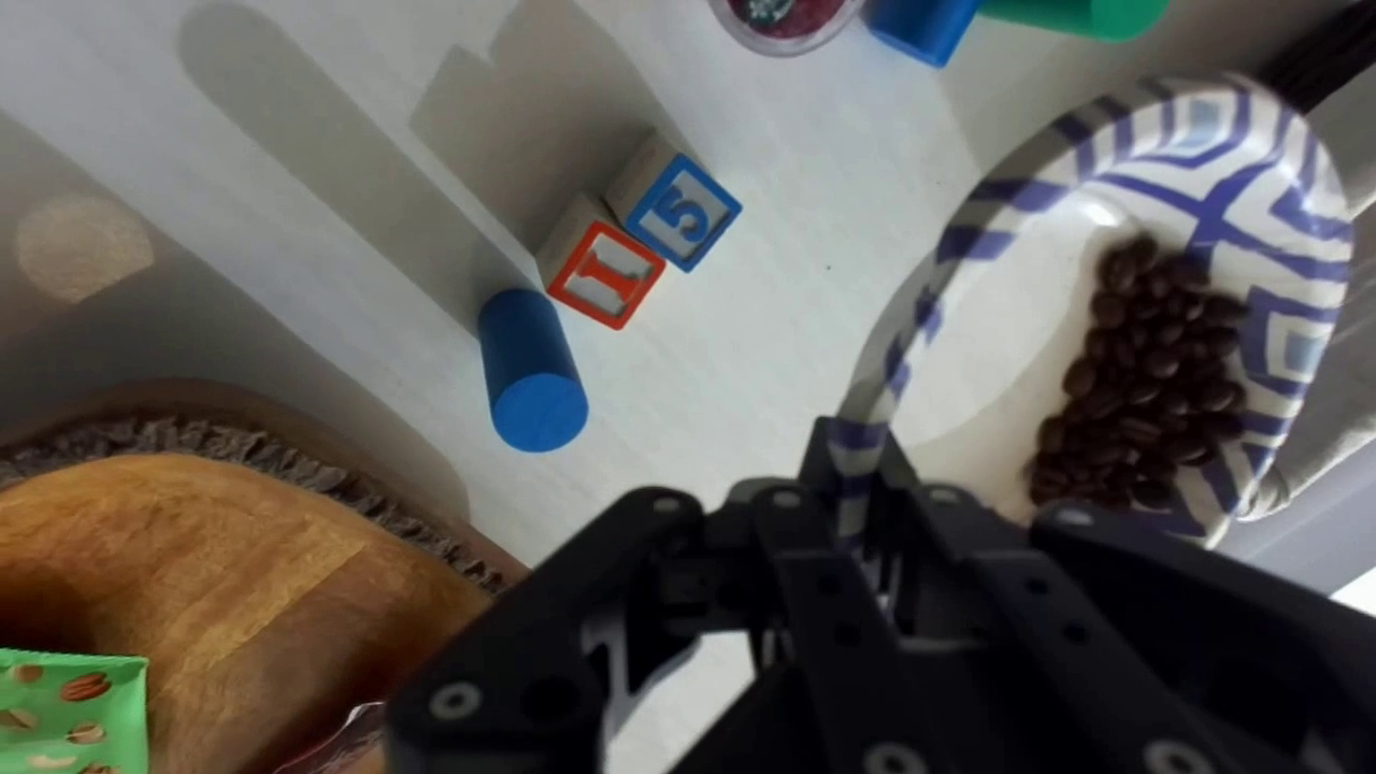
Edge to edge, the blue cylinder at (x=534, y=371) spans 0.027 m.
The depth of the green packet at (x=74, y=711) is 0.273 m.
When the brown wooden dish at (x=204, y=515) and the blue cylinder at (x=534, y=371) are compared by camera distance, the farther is the brown wooden dish.
